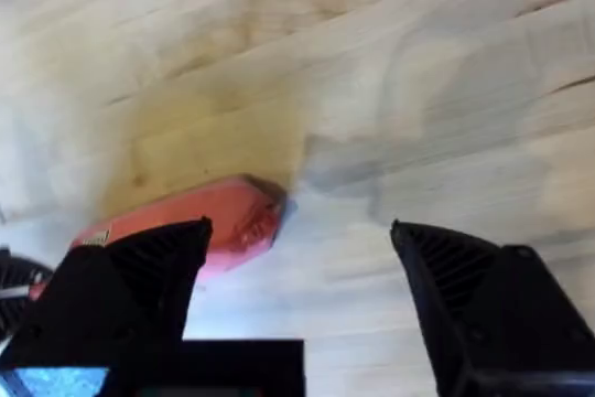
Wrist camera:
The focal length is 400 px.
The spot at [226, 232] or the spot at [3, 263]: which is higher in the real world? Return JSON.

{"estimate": "spot at [3, 263]"}

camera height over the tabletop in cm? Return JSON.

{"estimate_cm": 35.0}

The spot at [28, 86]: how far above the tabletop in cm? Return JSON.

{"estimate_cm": 0.0}

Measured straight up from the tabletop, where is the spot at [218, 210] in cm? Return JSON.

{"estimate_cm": 5.8}

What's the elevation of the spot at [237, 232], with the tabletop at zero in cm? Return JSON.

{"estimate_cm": 6.8}

